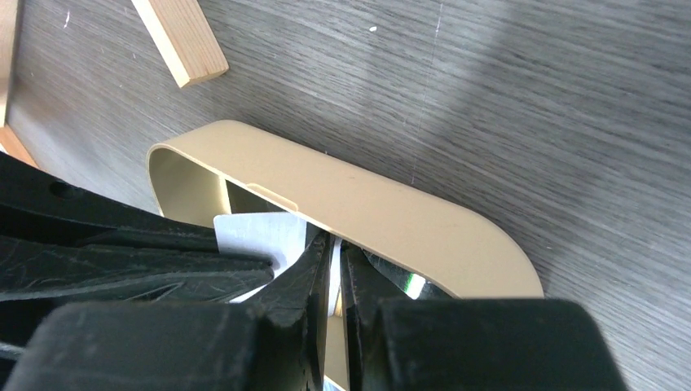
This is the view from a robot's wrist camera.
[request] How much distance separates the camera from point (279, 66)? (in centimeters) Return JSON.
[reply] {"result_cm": 14.8}
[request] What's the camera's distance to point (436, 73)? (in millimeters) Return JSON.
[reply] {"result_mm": 111}
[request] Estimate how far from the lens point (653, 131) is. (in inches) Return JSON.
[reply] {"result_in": 3.4}
